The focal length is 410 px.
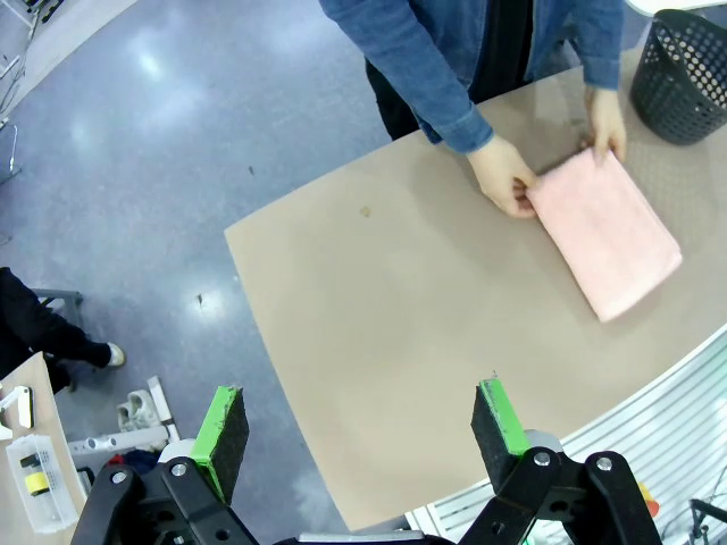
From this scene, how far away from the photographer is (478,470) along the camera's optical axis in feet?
1.97

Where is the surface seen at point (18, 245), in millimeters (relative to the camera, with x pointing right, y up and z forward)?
(-2220, 214, 1990)

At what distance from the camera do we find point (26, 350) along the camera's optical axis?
1.27 m

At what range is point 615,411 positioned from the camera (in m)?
0.70

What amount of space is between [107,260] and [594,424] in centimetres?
213.0

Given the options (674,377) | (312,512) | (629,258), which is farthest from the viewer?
(312,512)

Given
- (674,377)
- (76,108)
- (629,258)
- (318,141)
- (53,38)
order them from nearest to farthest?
(629,258)
(674,377)
(318,141)
(76,108)
(53,38)

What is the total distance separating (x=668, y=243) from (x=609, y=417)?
1.211ft

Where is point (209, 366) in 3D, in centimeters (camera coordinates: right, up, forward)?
(-64.5, -36.8, 163.3)

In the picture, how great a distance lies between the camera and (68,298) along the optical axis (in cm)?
173.5

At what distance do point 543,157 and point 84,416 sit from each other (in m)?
2.23

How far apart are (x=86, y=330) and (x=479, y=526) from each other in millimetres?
2242

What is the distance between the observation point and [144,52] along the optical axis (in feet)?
6.91

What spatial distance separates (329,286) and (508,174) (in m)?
0.34

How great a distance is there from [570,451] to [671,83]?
714 mm

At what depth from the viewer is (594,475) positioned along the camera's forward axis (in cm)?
8.5

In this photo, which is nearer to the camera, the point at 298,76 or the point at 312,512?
the point at 312,512

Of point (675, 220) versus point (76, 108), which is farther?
point (76, 108)

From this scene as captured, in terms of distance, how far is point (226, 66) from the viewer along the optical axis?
1930mm

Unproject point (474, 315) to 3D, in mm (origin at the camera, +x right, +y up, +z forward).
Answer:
(181, -59, 649)

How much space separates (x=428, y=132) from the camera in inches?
27.42

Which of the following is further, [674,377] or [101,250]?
[101,250]

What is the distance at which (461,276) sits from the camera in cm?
66.4
